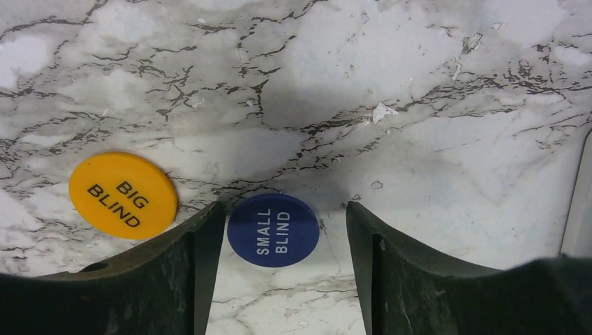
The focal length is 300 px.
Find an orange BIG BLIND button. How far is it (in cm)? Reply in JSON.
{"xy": [122, 190], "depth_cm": 14.1}
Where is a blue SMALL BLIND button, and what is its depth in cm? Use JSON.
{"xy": [272, 230], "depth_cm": 15.6}
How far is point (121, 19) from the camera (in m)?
0.11
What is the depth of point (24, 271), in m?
0.17
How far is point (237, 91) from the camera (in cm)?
12.4
